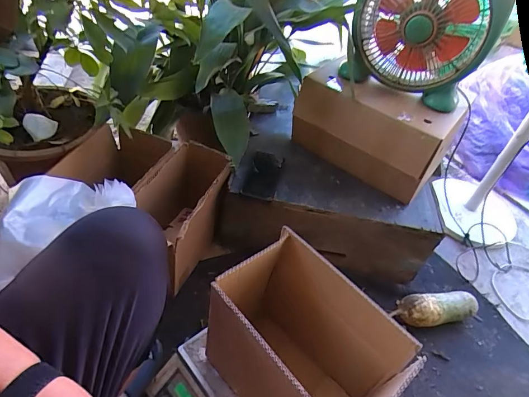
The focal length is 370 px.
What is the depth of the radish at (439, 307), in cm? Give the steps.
Edges: (389, 313), (478, 307)
Real span ≈ 22.5 cm
Apparent span = √((478 − 389)² + (313 − 307)²) = 89 px
Depth = focal length × real span / apparent span = 370 × 22.5 / 89 = 93.5 cm
